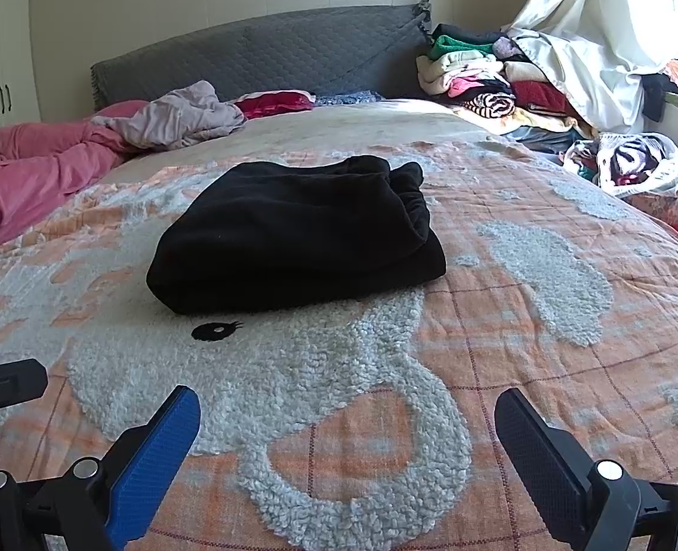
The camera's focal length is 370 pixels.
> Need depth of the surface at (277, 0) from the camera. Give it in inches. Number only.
72.0
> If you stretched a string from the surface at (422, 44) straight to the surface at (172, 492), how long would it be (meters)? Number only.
2.252
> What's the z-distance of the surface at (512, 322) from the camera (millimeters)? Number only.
195
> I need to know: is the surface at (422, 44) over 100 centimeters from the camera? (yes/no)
yes
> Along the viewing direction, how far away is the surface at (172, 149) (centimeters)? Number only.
113.2
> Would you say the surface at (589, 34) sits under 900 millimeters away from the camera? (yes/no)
no
